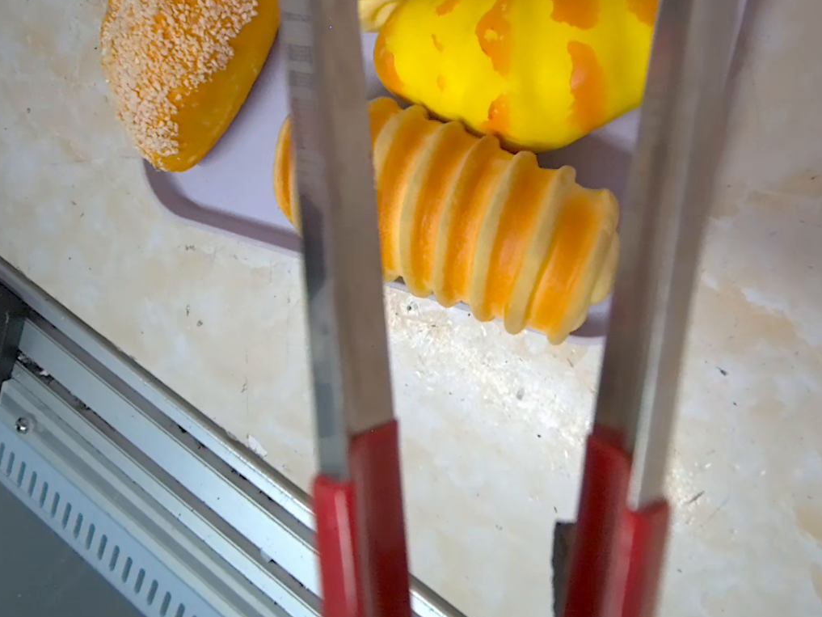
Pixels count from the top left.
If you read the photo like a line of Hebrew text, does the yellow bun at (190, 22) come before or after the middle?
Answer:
after
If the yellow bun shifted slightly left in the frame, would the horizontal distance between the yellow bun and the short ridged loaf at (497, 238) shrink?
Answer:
no
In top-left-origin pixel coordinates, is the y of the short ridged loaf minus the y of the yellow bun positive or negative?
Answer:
positive
